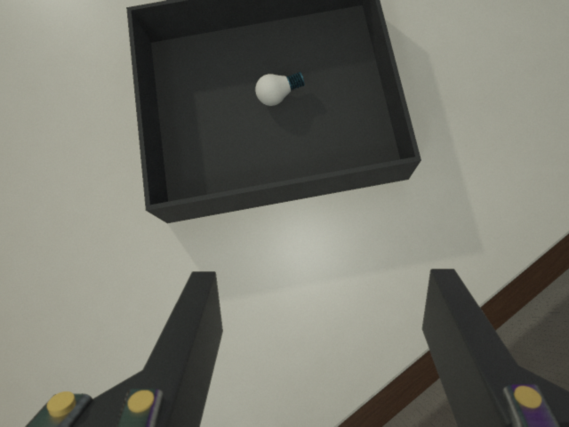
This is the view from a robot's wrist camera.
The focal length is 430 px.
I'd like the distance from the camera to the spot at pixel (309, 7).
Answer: approximately 41.3 centimeters
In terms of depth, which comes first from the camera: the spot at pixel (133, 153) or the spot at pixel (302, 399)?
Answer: the spot at pixel (302, 399)
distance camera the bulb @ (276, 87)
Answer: approximately 37.8 centimeters
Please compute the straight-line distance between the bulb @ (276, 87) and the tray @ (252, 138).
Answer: approximately 5.1 centimeters
